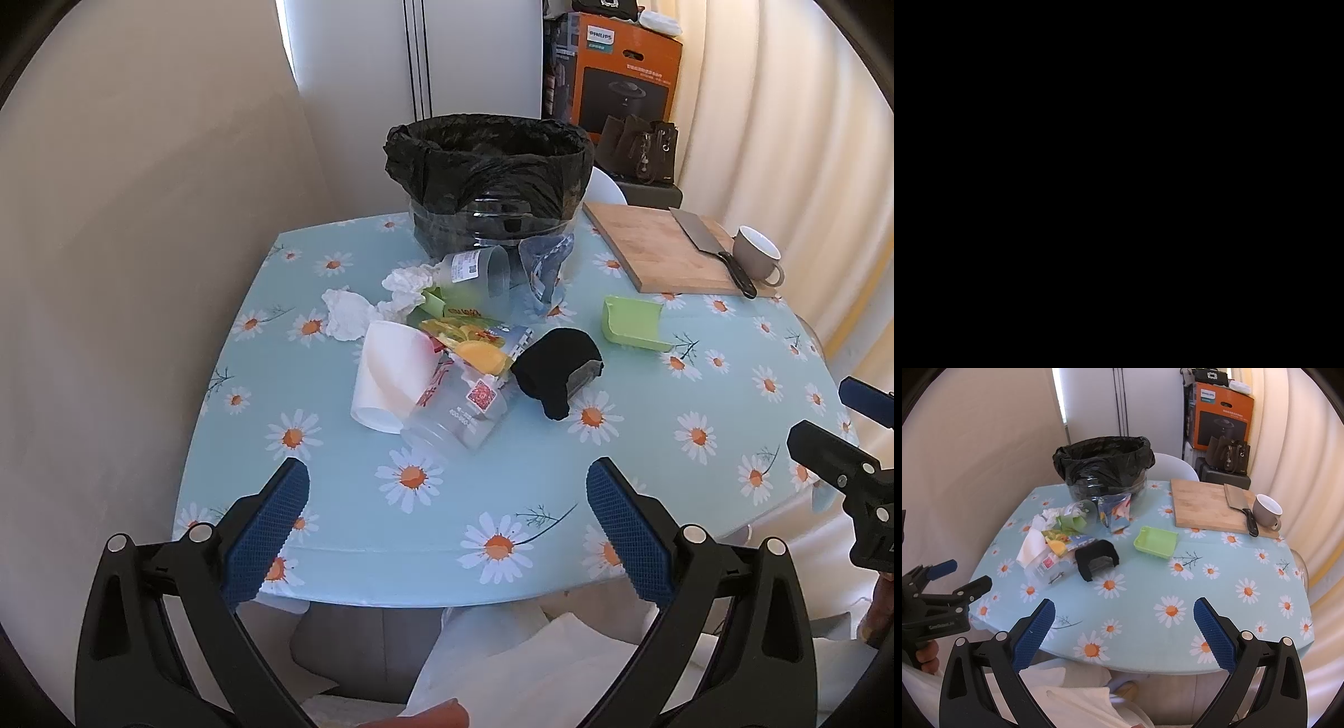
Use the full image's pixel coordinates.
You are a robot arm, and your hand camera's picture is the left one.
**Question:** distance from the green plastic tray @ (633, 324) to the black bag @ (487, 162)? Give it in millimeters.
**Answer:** Somewhere around 252 mm.

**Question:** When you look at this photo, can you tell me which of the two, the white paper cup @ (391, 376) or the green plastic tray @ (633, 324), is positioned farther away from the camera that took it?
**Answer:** The green plastic tray sits farther back.

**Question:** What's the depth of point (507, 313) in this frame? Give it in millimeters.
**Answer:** I'd say 416 mm.

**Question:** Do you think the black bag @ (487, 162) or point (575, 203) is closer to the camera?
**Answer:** The black bag @ (487, 162), it seems.

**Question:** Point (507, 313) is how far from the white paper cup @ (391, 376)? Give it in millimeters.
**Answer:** Close to 179 mm.

